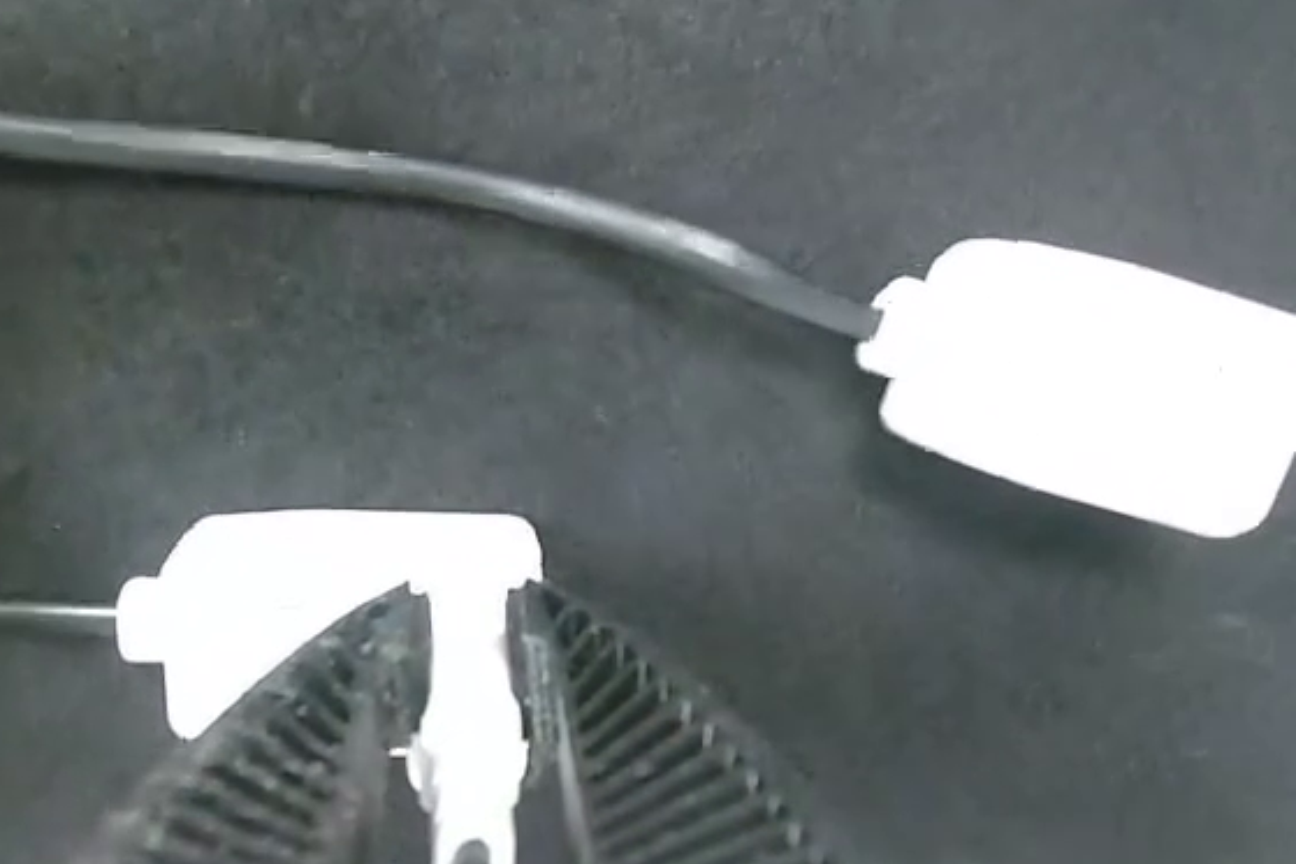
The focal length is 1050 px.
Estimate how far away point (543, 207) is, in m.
0.145
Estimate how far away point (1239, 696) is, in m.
0.174
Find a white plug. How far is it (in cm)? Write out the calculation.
Position in the image: (1102, 383)
Edge pixels: (1049, 493), (1118, 262)
Size in pixels = √((1118 − 1049)² + (493 − 262)²) = 241 px
Actual size ≈ 3.2 cm
Distance from the camera = focal length × actual size / size in pixels = 1050 × 3.2 / 241 = 13.9 cm
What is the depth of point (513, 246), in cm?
14.7
